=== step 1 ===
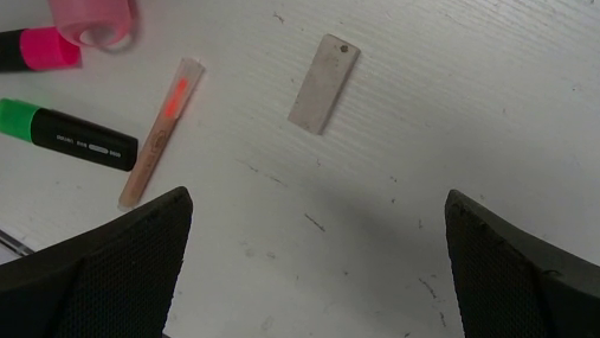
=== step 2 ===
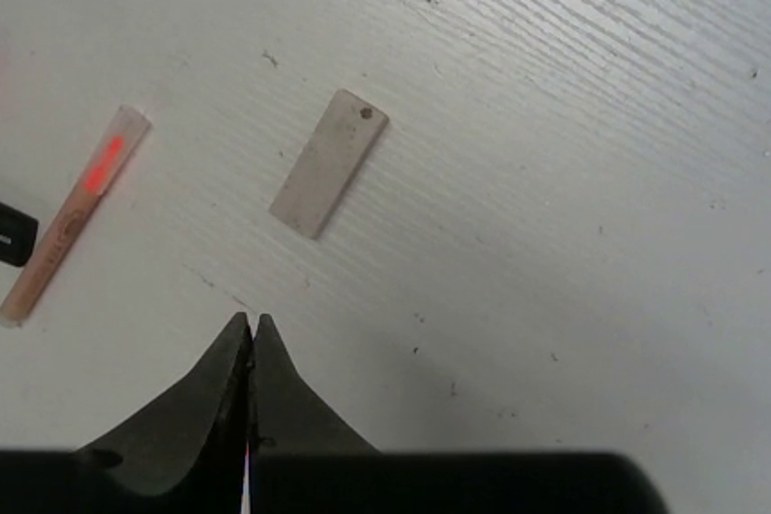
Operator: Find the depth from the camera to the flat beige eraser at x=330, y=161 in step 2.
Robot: Approximately 262 mm.
